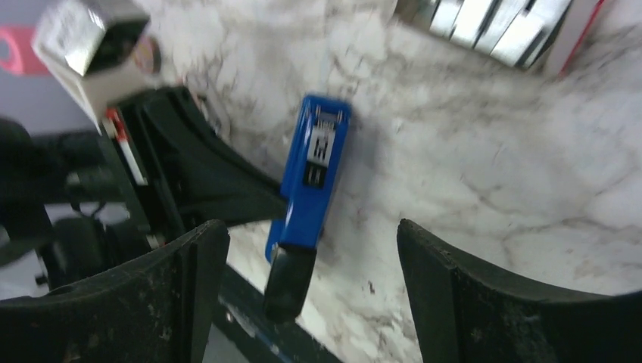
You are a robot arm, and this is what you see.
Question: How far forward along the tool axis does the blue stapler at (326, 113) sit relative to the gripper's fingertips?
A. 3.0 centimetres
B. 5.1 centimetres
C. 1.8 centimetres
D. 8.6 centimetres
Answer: D

